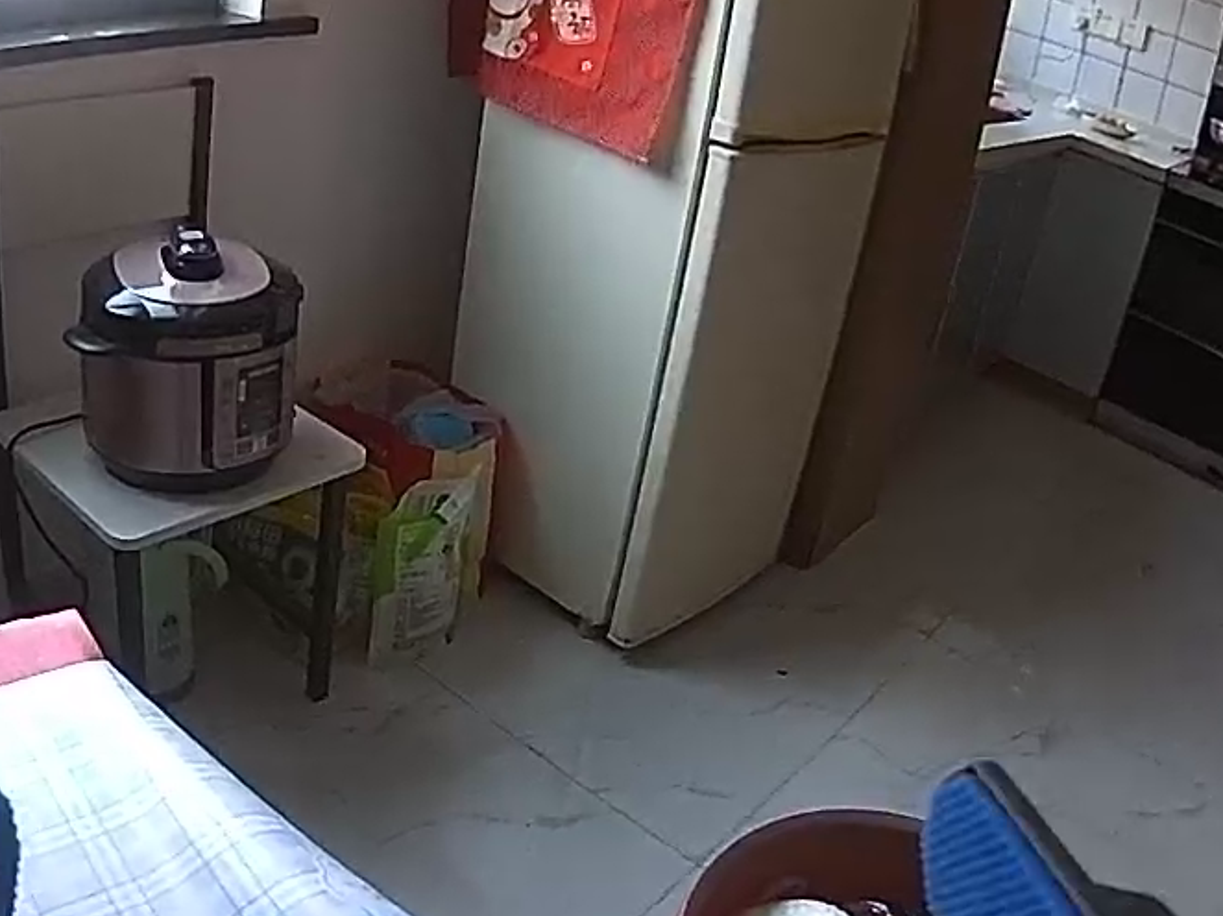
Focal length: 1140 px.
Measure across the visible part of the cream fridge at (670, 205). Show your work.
Physical size: about 64.5 cm
Opposite edges: (479, 161), (860, 250)
Size in the image = sqrt((860 - 479)^2 + (250 - 161)^2) = 391 px
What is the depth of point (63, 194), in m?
1.455
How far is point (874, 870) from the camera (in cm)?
64.9
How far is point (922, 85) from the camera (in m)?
1.740
